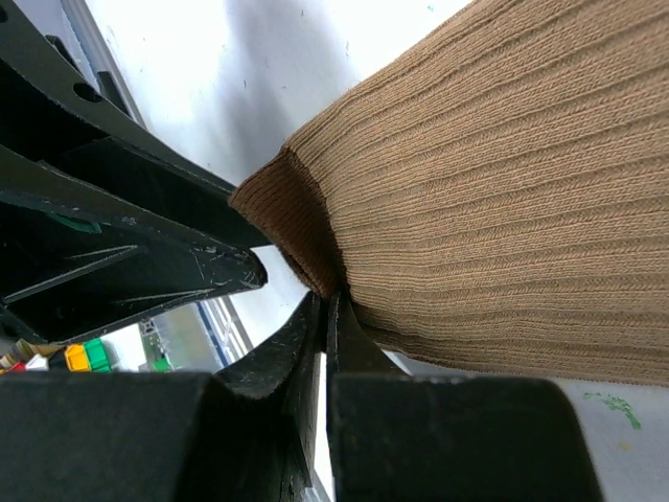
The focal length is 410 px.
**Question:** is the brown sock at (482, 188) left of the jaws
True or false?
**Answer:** False.

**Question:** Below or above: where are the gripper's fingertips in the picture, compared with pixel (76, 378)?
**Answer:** Above.

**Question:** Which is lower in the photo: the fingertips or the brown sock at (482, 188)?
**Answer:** The fingertips.

